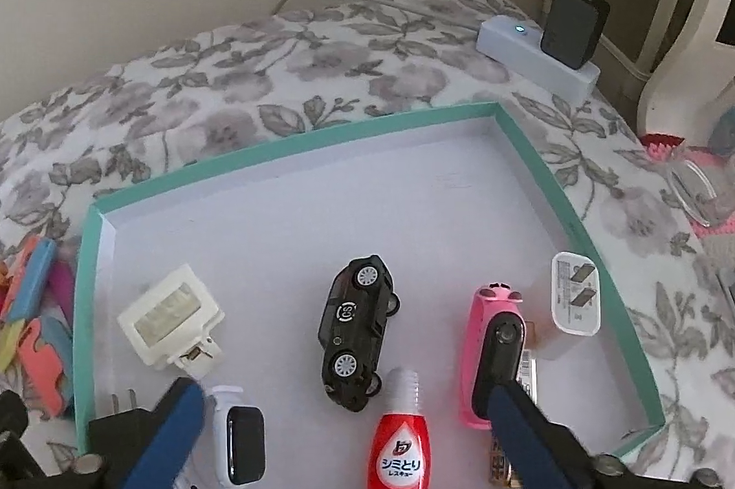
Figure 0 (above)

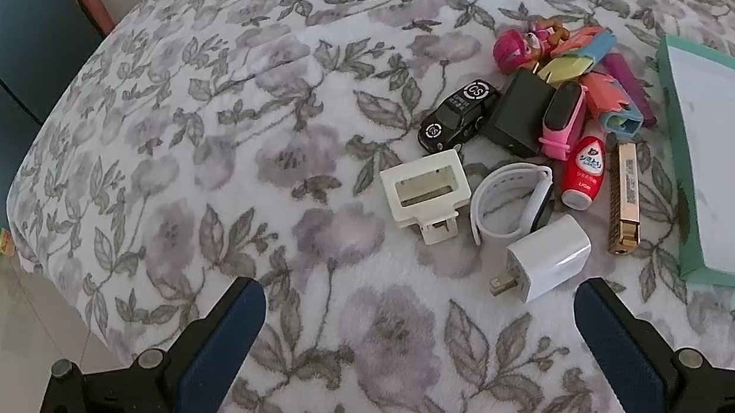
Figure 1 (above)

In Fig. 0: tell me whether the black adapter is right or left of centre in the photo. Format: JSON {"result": "left"}
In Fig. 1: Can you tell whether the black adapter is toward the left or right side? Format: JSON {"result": "right"}
